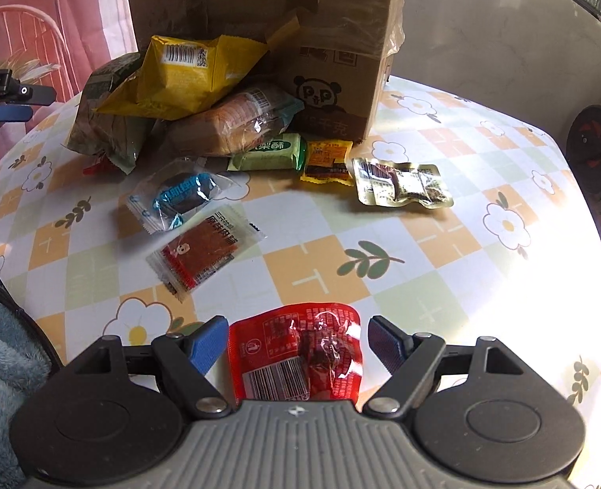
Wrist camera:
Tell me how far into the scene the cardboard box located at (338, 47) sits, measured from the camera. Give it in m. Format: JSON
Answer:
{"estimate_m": 0.204}
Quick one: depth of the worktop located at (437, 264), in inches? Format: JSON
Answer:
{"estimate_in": 7.8}
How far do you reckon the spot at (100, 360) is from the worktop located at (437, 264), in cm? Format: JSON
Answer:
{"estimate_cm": 20.7}
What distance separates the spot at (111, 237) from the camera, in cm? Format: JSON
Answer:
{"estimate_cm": 20.8}
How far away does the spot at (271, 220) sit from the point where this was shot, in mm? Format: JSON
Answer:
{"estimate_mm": 221}
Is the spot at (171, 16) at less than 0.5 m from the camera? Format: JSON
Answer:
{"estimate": true}
